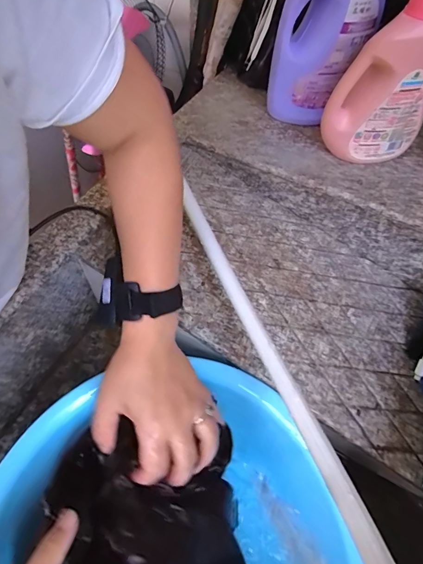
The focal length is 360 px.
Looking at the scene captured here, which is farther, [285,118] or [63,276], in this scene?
[285,118]

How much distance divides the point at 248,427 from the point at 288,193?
1.055 feet

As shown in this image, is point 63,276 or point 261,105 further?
point 261,105

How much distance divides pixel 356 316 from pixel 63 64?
45.8cm

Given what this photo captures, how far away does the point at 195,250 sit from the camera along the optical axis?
48.2 centimetres

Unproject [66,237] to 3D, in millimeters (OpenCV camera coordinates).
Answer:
(-173, -56, 425)

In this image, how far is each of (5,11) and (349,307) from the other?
0.485 meters

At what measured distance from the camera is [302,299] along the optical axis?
1.621ft

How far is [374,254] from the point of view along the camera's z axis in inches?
21.23

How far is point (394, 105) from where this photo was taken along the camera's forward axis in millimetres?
432

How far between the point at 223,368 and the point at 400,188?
1.124 feet

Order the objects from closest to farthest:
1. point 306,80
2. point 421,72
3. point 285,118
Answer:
point 421,72 → point 306,80 → point 285,118

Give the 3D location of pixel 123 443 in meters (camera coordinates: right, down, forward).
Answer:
(-0.080, 0.142, 0.351)

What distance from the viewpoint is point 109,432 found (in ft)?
1.166

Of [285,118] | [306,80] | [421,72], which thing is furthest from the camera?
[285,118]

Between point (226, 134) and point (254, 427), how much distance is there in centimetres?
41.0

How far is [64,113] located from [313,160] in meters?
0.394

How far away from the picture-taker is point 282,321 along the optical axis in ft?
1.557

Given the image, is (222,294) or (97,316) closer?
(222,294)

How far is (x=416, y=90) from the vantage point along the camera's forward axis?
1.371 ft

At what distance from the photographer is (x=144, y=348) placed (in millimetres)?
337

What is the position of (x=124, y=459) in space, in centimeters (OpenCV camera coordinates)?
(-7.7, 15.4, 34.9)

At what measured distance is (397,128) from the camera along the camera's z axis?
461mm
